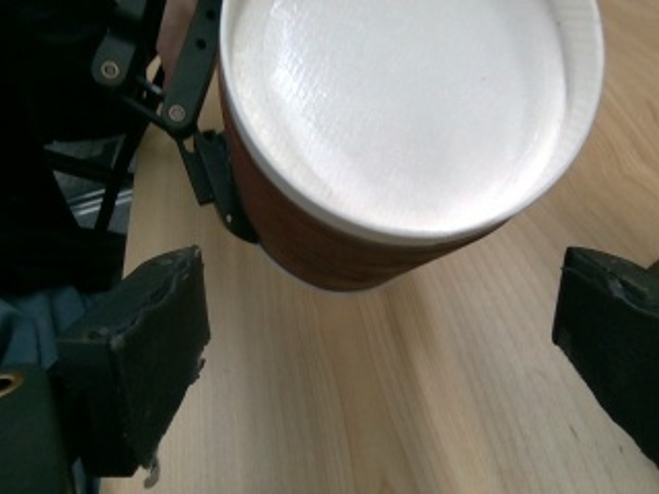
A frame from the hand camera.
d(the spot at (447, 387), the spot at (519, 342)) (inches): 1.6
the spot at (3, 332) distance to camera (inches): 9.5
the spot at (441, 311)–the spot at (3, 332) distance (inches): 9.1
